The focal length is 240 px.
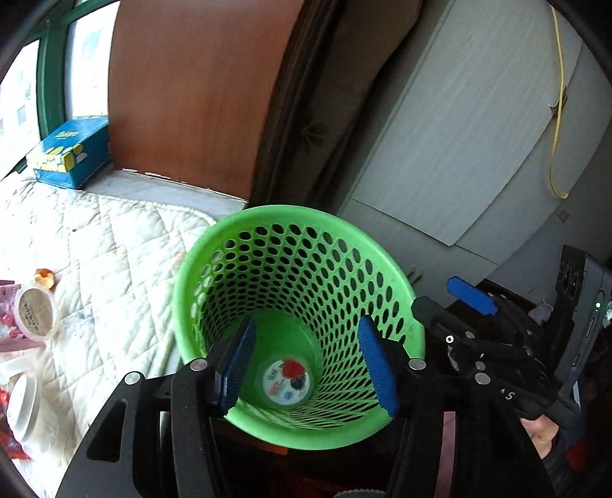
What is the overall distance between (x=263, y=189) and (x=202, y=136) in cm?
13.6

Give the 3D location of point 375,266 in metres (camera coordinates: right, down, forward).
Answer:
(0.094, 0.007, 0.309)

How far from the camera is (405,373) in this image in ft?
0.24

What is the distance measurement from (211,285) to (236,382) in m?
0.20

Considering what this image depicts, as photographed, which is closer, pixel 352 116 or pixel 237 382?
pixel 237 382

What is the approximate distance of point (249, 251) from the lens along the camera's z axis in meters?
0.30

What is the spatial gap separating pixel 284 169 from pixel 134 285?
54.7 centimetres

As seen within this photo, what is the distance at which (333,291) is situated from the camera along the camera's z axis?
371 mm

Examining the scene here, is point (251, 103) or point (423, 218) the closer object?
point (251, 103)

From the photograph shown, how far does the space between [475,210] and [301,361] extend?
59.2 cm

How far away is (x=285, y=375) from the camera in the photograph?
33.9cm

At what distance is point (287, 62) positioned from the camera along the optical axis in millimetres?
203

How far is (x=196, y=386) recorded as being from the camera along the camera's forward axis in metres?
0.06

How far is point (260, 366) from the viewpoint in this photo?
1.207ft

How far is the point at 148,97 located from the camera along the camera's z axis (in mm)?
224

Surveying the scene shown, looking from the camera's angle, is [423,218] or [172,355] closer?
[172,355]

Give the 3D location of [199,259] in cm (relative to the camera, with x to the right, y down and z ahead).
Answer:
(-10.3, -0.1, 21.4)

